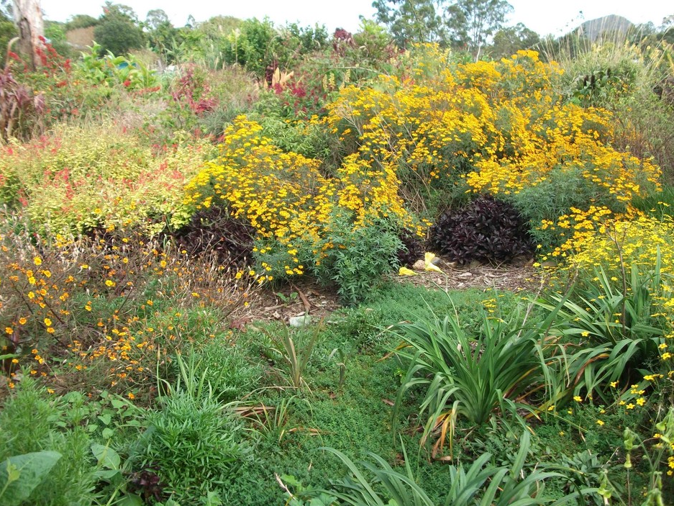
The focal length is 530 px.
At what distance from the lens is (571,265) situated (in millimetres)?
4259

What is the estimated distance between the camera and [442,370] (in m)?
3.20

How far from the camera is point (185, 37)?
16.4 m

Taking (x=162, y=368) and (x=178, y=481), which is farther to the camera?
(x=162, y=368)

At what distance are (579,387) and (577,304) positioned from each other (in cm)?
99

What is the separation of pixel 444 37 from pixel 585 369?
25130mm

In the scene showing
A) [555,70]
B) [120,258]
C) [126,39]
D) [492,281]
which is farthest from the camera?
[126,39]

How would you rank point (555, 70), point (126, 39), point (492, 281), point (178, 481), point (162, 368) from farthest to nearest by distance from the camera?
point (126, 39) > point (555, 70) > point (492, 281) > point (162, 368) > point (178, 481)

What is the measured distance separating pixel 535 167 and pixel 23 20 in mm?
10180

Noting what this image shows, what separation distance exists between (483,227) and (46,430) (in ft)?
15.4

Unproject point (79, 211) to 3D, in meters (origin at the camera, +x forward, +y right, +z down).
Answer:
(5.50, -2.65, -0.43)

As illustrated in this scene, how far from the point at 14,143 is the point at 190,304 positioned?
14.4ft

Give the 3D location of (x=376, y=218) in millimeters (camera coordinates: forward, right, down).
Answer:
(5227, 387, -338)

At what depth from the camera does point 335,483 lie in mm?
2680

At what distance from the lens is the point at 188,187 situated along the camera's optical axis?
19.2ft

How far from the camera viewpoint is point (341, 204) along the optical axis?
5.44 meters

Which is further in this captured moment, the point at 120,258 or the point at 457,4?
the point at 457,4

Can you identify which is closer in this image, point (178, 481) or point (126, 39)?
point (178, 481)

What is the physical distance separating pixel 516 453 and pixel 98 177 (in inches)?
220

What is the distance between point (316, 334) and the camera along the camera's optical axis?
351 cm

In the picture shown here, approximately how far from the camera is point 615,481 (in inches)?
103

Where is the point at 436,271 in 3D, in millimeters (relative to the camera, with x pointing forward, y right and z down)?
(5602, 1040, 196)

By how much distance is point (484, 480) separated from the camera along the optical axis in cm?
241
